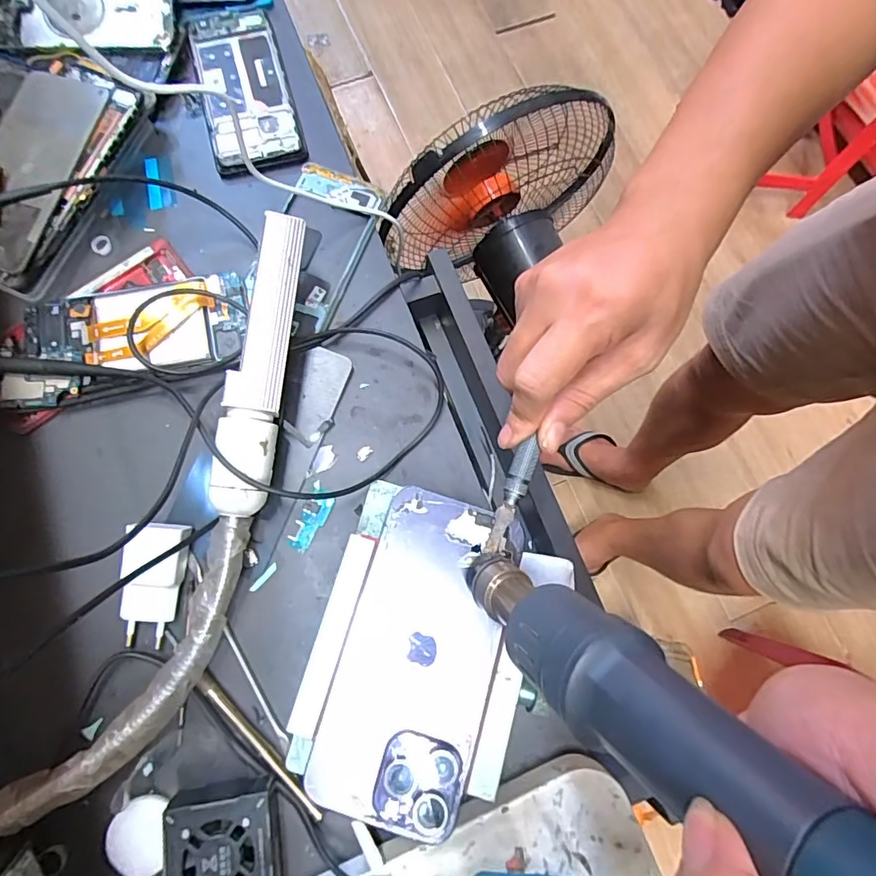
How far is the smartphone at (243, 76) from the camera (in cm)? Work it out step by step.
Opposite edges: (228, 12), (262, 166)
Actual size across the view: about 13.4 cm
Apparent size = sqrt((262 - 228)^2 + (166 - 12)^2) = 158 px
Focal length: about 520 px
Depth = focal length * actual size / apparent size = 520 * 13.4 / 158 = 44.1 cm
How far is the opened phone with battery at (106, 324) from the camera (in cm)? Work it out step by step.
Opposite edges: (27, 351), (244, 314)
Actual size across the view: about 15.6 cm
Apparent size = sqrt((244 - 27)^2 + (351 - 314)^2) = 220 px
Depth = focal length * actual size / apparent size = 520 * 15.6 / 220 = 36.9 cm
